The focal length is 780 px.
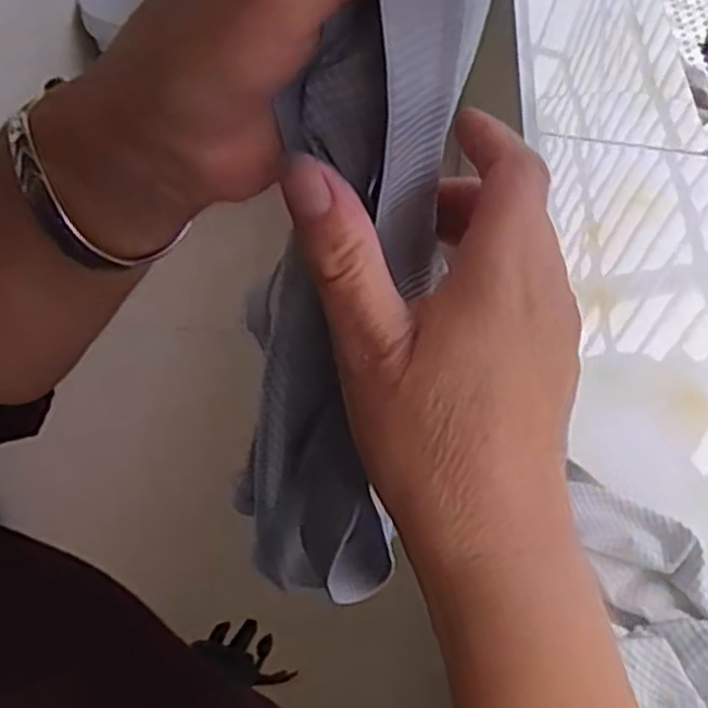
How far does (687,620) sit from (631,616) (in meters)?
0.024

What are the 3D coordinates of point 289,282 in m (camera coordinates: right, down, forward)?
(-0.024, -0.028, 0.308)

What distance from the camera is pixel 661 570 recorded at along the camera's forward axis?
36.0 centimetres

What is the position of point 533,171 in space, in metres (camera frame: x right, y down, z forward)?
(0.054, -0.055, 0.226)

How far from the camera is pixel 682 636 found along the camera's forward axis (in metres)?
0.336

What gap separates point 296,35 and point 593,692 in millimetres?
178

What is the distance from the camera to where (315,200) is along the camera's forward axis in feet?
0.668

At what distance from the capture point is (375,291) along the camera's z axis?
0.210 metres

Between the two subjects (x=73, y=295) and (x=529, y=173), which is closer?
(x=529, y=173)

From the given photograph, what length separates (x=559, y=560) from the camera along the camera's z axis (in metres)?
0.201

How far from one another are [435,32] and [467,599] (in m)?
0.147

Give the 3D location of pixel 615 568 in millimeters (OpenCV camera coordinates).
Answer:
(123, 99, 360)

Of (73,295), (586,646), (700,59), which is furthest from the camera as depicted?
(700,59)

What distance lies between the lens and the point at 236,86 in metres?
0.196

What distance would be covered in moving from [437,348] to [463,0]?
0.091 meters

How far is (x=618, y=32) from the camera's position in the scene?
231.3cm

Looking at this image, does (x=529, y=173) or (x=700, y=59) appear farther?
(x=700, y=59)

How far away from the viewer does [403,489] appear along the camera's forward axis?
210 millimetres

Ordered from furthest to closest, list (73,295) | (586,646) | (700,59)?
(700,59), (73,295), (586,646)

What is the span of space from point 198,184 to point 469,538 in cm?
12.5

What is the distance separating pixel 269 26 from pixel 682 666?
0.302 meters

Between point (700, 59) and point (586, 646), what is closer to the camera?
point (586, 646)

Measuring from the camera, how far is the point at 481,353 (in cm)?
20.5
